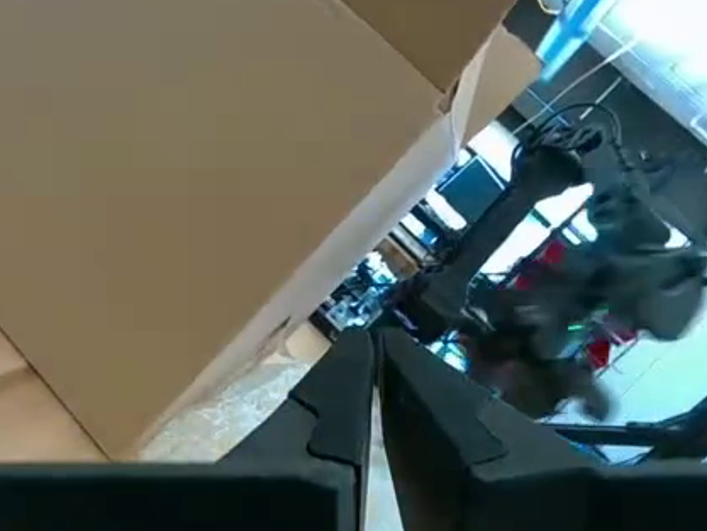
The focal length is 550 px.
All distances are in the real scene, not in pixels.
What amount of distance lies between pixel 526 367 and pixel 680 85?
15.560 ft

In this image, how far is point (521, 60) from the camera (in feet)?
1.632

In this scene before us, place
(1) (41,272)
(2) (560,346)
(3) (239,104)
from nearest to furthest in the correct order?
(3) (239,104) → (1) (41,272) → (2) (560,346)

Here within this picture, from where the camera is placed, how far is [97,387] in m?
0.317

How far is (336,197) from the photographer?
0.275 metres

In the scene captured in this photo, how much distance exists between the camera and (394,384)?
0.290 feet

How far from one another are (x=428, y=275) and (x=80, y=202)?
494 millimetres

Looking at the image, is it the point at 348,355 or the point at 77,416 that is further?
the point at 77,416

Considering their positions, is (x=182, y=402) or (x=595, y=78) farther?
(x=595, y=78)

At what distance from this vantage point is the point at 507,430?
0.067 metres

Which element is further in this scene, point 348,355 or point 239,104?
point 239,104

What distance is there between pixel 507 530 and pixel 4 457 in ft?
0.919

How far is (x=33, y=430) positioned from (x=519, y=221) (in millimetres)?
600

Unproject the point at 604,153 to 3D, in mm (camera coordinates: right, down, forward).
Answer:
(288, -129, 643)

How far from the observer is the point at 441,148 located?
326 millimetres

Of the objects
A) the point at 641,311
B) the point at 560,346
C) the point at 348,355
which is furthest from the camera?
the point at 560,346

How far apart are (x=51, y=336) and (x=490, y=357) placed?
0.390 meters

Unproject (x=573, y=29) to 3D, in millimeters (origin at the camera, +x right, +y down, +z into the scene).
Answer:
(1608, -1724, 4056)

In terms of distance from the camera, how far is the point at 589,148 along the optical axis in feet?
2.249

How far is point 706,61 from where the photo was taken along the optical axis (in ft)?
13.490

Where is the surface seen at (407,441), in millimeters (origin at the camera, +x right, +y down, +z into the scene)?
(8, 26, 83)

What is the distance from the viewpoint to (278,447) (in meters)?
0.061

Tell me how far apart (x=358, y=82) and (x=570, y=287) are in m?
0.337
